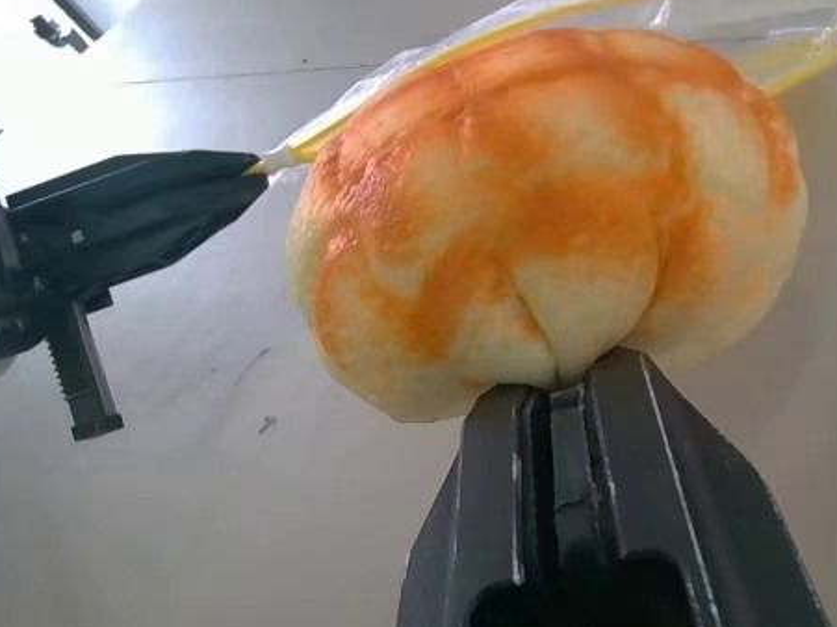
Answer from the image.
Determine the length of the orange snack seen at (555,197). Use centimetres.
6.7 centimetres.
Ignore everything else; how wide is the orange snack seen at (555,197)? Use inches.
1.6 inches.
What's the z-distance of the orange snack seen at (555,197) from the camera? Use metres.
0.079 metres.
